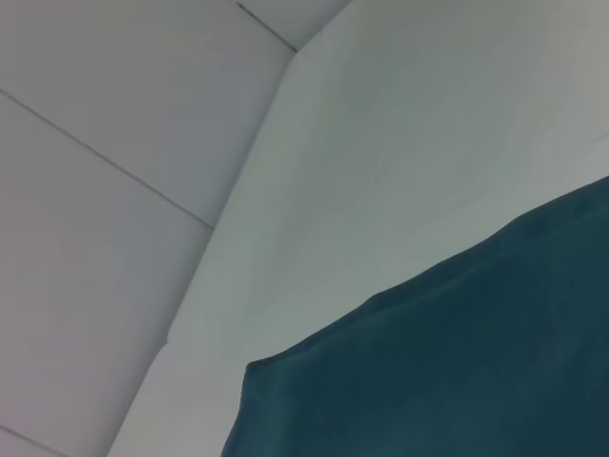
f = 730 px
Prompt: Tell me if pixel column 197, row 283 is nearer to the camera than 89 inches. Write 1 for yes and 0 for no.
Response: 1

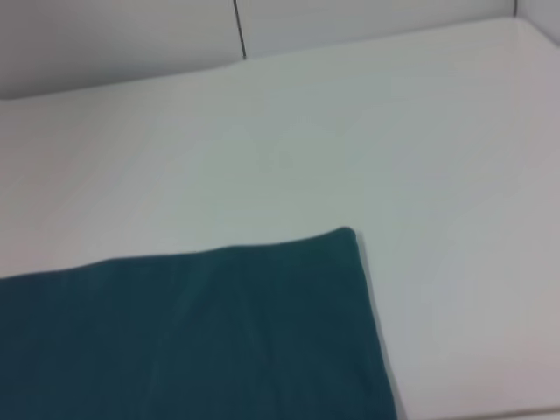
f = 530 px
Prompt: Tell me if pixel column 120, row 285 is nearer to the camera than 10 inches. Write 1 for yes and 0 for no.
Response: 0

